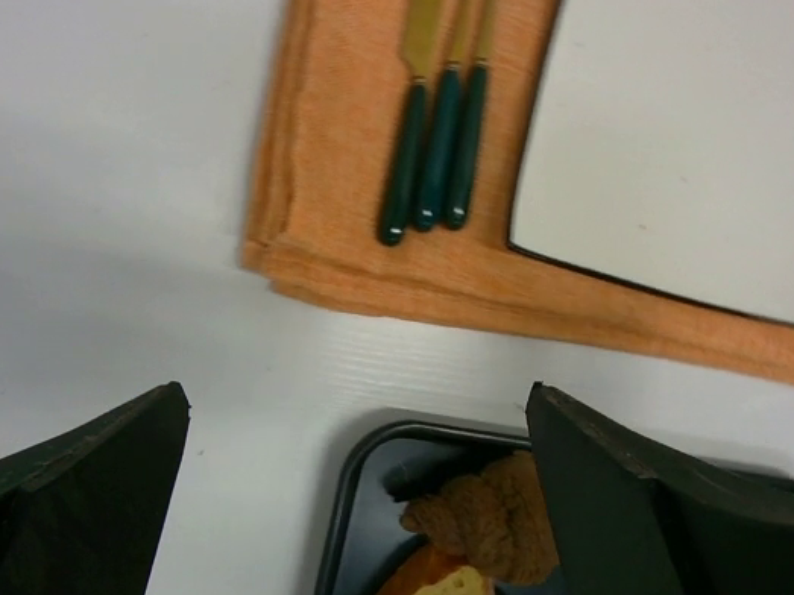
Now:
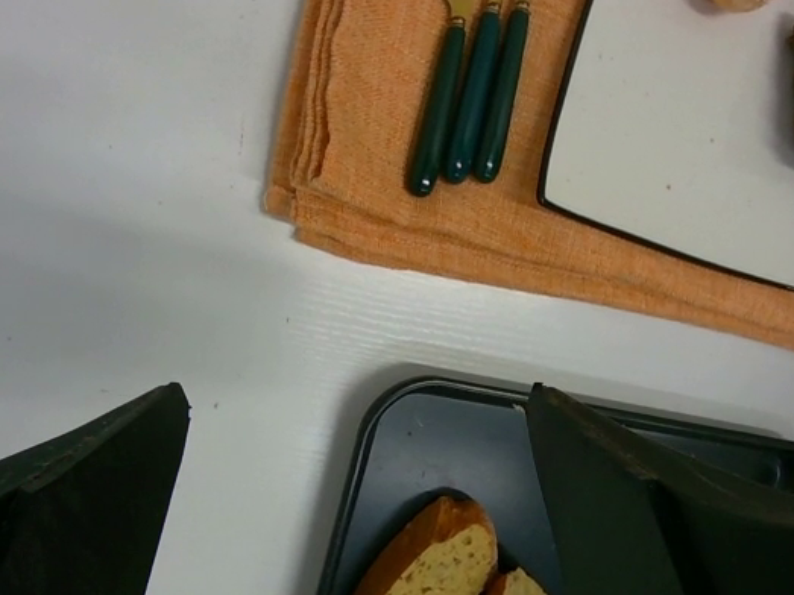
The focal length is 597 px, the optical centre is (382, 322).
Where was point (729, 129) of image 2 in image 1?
[700, 168]
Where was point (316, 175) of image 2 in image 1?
[282, 230]
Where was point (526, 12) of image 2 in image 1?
[485, 68]
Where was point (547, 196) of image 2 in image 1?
[515, 240]
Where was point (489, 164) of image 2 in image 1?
[458, 212]
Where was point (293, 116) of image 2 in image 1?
[265, 175]
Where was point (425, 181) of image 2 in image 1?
[395, 230]
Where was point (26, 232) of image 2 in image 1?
[18, 294]
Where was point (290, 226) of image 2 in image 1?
[265, 279]
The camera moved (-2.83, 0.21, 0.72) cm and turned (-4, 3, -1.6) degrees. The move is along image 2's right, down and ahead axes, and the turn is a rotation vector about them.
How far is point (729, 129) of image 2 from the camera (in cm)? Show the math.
Same point in image 1: (700, 168)
Lens distortion: small
Without the rotation = (700, 168) rotated by (4, -3, 1.6) degrees = (671, 136)
Shift in x = 671 - 729 = -58 px
Pixels from centre = 671 - 382 = 289 px
Depth = (focal length × move right - pixels from centre × move ahead) / shift = (597 × (-2.83) - 289 × 0.72) / (-58) = (-1689.51 - 208.08) / (-58) = -1897.59 / (-58) = 32.7 cm
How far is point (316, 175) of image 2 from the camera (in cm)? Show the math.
Same point in image 1: (282, 230)
Lens distortion: small
Without the rotation = (282, 230) rotated by (4, -3, 1.6) degrees = (251, 182)
Shift in x = 251 - 316 = -65 px
Pixels from centre = 251 - 382 = -131 px
Depth = (focal length × move right - pixels from centre × move ahead) / shift = (597 × (-2.83) - (-131) × 0.72) / (-65) = (-1689.51 - (-94.32)) / (-65) = -1595.19 / (-65) = 24.5 cm
